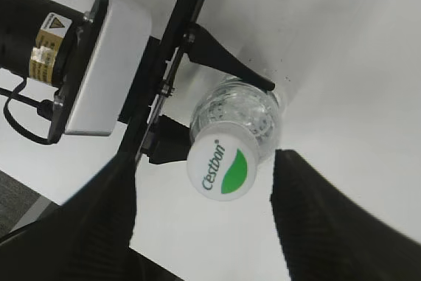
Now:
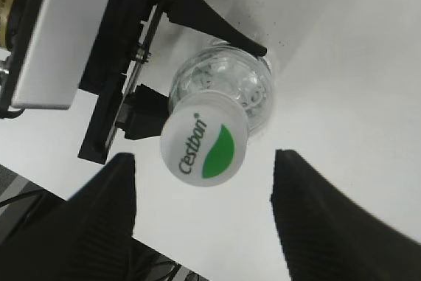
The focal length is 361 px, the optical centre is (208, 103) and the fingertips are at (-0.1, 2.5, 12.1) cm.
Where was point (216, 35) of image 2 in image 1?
[229, 71]
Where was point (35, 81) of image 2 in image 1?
[85, 112]
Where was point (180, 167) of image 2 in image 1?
[203, 184]
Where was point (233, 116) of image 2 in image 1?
[246, 142]
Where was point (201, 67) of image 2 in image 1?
[218, 101]
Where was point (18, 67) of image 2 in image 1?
[72, 100]
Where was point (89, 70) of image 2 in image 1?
[126, 103]
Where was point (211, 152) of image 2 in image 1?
[228, 171]
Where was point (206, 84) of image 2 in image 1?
[222, 115]
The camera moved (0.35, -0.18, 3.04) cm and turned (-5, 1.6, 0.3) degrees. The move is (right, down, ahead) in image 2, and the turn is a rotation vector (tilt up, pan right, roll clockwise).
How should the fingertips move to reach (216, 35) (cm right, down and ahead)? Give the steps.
In image 1: (229, 71)
Lens distortion: small
Corrected for the turn = (229, 71) rotated by (5, -1.6, -0.3) degrees = (219, 39)
Disparity in y = 39 - 35 = 4 px, too small to triangulate
Depth: about 22.8 cm
Right of the camera = (x - centre x) * depth / focal length = (216 - 208) * 22.8 / 361 = 0.5 cm
Down from the camera = (y - centre y) * depth / focal length = (35 - 103) * 22.8 / 361 = -4.3 cm
From the fingertips = (right, down, depth) - fingertips = (0.5, -4.3, 22.8) - (-0.1, 2.5, 12.1) = (0.6, -6.8, 10.7) cm
Between the fingers? no
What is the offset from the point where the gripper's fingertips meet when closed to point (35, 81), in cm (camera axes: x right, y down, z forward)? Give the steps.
In image 1: (85, 112)
Lens distortion: small
Corrected for the turn = (85, 112) rotated by (5, -1.6, -0.3) degrees = (73, 81)
Disparity in x = 73 - 35 = 38 px
Pixels from centre = 73 - 208 = -135 px
Depth = (focal length * move right - pixels from centre * move ahead) / disparity = (361 * 0.35 - (-135) * 3.04) / 38 = (126.35 - (-410.4)) / 38 = 536.75 / 38 = 14.1 cm
Right of the camera = (x - centre x) * depth / focal length = (35 - 208) * 14.1 / 361 = -6.8 cm
Down from the camera = (y - centre y) * depth / focal length = (81 - 103) * 14.1 / 361 = -0.9 cm
From the fingertips = (right, down, depth) - fingertips = (-6.8, -0.9, 14.1) - (-0.1, 2.5, 12.1) = (-6.7, -3.4, 2.0) cm
Between the fingers? no
